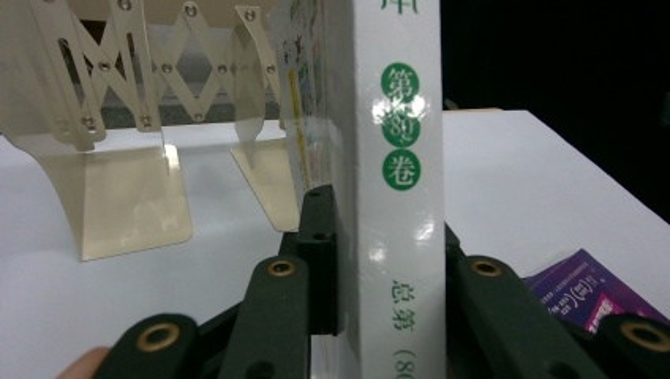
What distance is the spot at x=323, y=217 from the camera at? 9 cm.
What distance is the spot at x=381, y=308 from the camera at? 7 cm.
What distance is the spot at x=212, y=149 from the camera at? 39 cm.
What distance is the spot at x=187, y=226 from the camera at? 31 cm.
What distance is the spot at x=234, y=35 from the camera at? 32 cm.
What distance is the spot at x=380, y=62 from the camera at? 7 cm.
